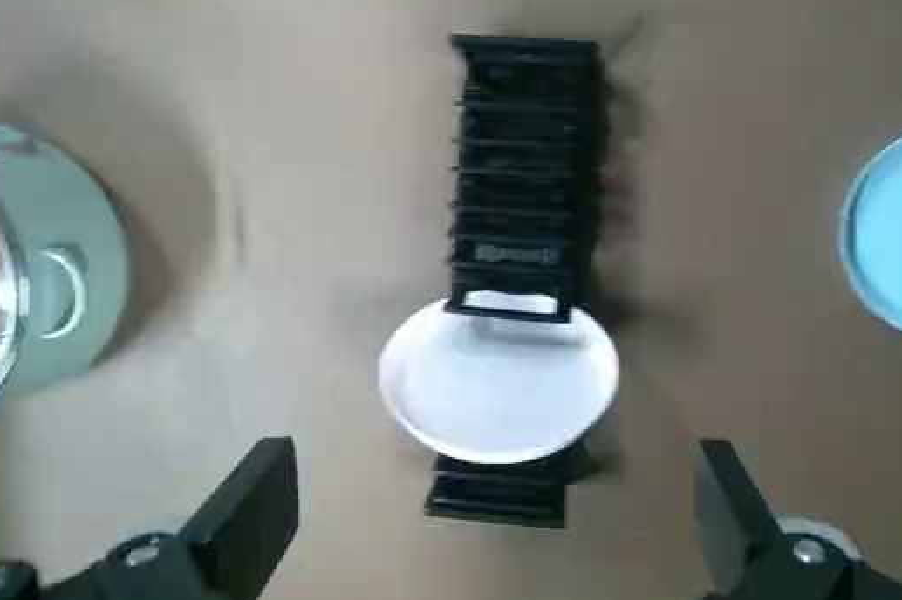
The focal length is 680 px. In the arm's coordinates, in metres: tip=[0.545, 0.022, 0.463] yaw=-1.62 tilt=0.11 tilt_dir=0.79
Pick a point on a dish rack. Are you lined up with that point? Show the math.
Dish rack: pixel (524, 138)
Going straight down, the gripper lands at: (570, 252)
Error right in the picture ≈ -0.039 m
Error up in the picture ≈ 0.097 m
Picture right, in the arm's axes = (cos(yaw), sin(yaw)) = (cos(-1.62), sin(-1.62)) = (-0.049, -0.999)
Picture up, in the arm's axes = (-sin(yaw), cos(yaw)) = (0.999, -0.049)
Move = error right × picture right + error up × picture up = -0.039 × (-0.049, -0.999) + 0.097 × (0.999, -0.049) = (0.099, 0.034) m
Goal = tip + move = (0.545, 0.022) + (0.099, 0.034) = (0.644, 0.056) m
Distance to move = √(0.099² + 0.034²) = 0.105 m
Lined up (within 0.02 m)? 0.105 ≥ 0.02, so no
